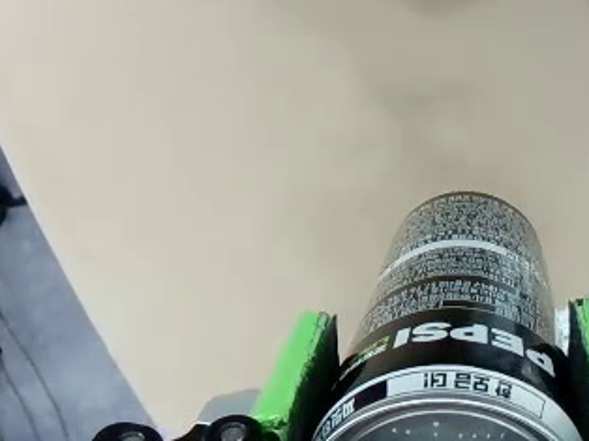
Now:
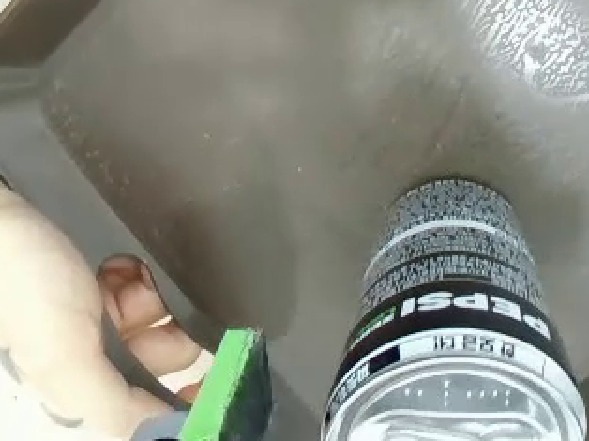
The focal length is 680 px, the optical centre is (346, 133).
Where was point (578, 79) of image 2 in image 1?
out of view
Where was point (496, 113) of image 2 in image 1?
out of view
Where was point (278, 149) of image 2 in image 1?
out of view
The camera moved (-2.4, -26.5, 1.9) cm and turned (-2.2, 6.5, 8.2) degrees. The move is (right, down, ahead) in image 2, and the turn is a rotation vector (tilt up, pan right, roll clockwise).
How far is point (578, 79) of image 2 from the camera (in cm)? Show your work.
Match in image 1: out of view, so can't triangulate
Depth by eye ≈ 23.6 cm
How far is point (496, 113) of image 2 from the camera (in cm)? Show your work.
Match in image 1: out of view, so can't triangulate
Depth by eye ≈ 24.3 cm
